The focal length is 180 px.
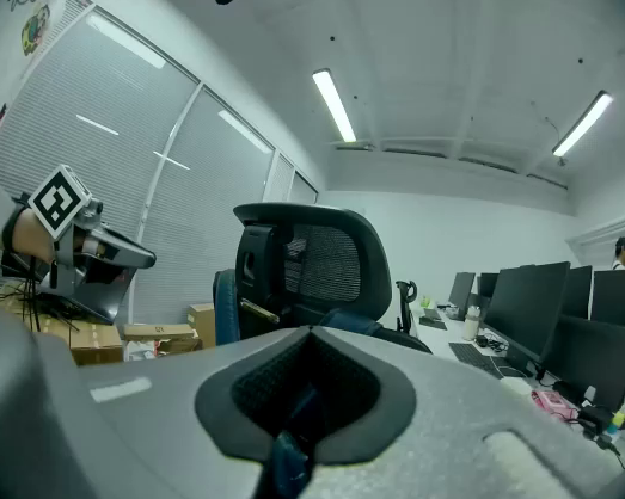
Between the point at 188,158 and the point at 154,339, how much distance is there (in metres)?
1.349

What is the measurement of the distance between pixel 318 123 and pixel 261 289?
3114 mm

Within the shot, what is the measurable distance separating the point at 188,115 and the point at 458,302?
107.94 inches

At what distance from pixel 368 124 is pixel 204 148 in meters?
2.388

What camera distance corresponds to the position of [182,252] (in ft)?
4.212

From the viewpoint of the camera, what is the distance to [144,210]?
3.171 feet

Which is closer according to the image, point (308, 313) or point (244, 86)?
point (308, 313)

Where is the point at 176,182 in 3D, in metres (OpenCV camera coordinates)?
(-1.035, -0.501, 1.124)

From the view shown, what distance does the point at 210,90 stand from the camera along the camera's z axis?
1.078 m

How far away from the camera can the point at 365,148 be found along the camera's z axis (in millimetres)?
2998

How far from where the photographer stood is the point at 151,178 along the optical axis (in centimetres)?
96.1

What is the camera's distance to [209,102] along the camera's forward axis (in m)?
1.135

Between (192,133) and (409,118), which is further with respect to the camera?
(409,118)

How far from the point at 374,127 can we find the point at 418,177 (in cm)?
109.6

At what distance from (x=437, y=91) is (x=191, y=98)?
8.803 feet

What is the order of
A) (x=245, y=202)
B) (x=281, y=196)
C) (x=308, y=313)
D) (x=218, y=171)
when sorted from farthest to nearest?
(x=281, y=196)
(x=245, y=202)
(x=218, y=171)
(x=308, y=313)

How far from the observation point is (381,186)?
111.65 inches

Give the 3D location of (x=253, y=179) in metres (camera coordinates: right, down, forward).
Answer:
(-0.622, -0.738, 1.782)

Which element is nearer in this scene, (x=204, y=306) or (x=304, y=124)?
(x=204, y=306)

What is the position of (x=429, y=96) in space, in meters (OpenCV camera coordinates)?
(1.510, -1.940, 1.614)

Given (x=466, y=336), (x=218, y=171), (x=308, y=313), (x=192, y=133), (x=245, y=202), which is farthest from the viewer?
(x=245, y=202)

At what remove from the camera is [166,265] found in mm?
1183

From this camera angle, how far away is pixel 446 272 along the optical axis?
227.8cm
